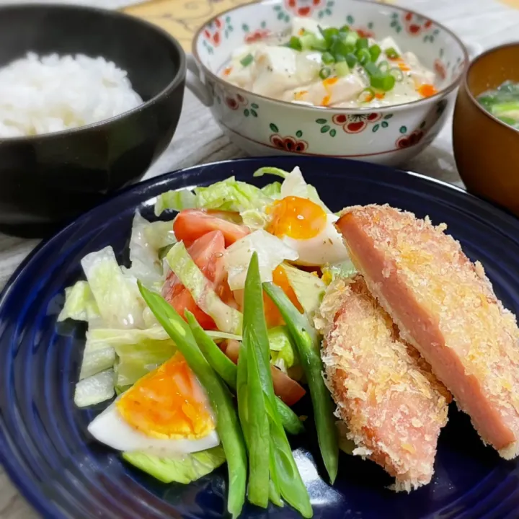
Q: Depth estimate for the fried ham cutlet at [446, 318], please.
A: approximately 34.5 centimetres
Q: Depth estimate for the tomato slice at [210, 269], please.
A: approximately 38.0 centimetres
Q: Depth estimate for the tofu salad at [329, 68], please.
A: approximately 48.7 centimetres
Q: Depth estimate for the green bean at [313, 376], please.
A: approximately 35.4 centimetres
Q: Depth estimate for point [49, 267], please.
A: approximately 37.9 centimetres
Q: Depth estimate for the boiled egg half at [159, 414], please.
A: approximately 33.7 centimetres
